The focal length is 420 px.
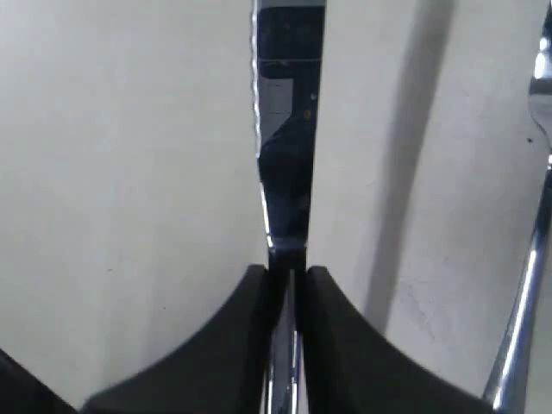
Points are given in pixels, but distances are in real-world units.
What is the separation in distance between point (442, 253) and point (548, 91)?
0.070m

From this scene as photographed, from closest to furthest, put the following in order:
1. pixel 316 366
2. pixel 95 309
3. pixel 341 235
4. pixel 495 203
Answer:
pixel 316 366, pixel 495 203, pixel 341 235, pixel 95 309

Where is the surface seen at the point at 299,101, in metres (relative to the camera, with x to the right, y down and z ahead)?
(0.005, -0.020, 0.095)

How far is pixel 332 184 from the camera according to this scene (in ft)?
0.637

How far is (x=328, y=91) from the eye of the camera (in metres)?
0.192

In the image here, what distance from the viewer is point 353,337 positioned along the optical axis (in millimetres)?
79

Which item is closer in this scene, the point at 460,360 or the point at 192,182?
the point at 460,360

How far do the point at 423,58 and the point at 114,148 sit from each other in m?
0.190

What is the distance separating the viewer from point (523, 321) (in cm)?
16.0

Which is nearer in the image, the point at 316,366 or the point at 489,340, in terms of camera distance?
the point at 316,366

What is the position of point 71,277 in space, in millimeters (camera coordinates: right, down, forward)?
(-145, 62, 304)

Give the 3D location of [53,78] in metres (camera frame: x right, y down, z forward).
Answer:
(-0.153, -0.076, 0.295)

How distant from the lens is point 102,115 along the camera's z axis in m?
0.272

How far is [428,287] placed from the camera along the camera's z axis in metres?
0.177

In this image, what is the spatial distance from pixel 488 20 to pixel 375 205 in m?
0.082

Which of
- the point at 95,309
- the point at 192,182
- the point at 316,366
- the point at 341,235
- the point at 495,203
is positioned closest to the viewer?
the point at 316,366

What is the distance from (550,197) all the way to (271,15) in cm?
12.3

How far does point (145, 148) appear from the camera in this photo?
0.835 ft

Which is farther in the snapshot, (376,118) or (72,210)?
(72,210)

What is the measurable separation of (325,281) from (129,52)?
0.208 metres

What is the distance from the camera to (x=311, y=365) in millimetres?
100

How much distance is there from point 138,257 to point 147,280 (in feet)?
0.051

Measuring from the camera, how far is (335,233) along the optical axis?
19.5cm
